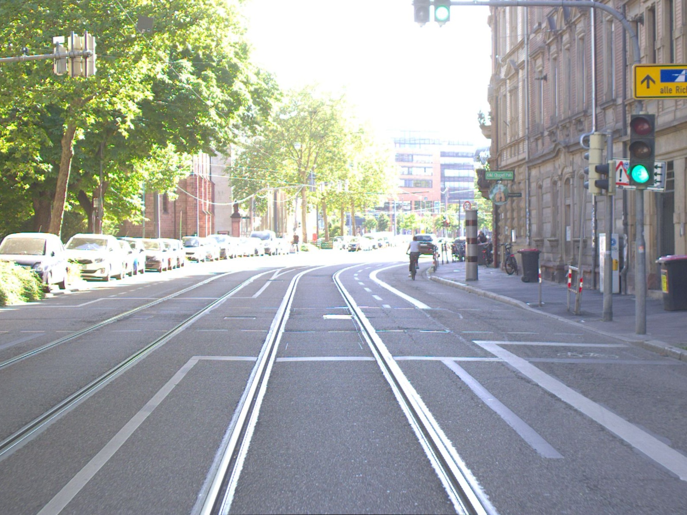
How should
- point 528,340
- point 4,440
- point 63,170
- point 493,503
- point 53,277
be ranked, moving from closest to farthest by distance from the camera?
point 493,503 → point 4,440 → point 528,340 → point 53,277 → point 63,170

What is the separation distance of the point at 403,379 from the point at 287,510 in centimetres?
757

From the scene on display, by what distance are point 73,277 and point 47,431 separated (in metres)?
30.5

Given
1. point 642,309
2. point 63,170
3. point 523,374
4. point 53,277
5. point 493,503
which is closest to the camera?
point 493,503

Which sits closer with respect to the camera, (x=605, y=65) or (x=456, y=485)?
(x=456, y=485)

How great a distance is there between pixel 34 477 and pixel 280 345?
11072mm

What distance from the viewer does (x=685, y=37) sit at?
3155 cm

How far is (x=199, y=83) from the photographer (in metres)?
63.2

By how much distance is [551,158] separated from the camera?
4844cm

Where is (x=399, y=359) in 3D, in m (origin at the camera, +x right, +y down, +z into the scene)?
(0.69, 1.25, 18.11)

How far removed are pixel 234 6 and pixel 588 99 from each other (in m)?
10.4

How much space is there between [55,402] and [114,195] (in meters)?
52.5

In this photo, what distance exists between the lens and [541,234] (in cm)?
5117

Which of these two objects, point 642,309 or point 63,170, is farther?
point 63,170

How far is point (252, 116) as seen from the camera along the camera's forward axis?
68137 mm

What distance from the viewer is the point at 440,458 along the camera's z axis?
10.3 meters

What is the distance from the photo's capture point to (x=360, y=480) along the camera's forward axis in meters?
9.24

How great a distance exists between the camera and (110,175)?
219ft

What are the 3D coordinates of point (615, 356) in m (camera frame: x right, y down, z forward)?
(3.51, 1.27, 18.97)

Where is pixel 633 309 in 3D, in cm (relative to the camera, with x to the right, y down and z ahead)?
(587, 105, 2988)

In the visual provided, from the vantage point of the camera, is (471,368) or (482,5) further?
(482,5)

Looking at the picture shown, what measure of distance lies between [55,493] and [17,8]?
114ft

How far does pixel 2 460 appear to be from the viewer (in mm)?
10083
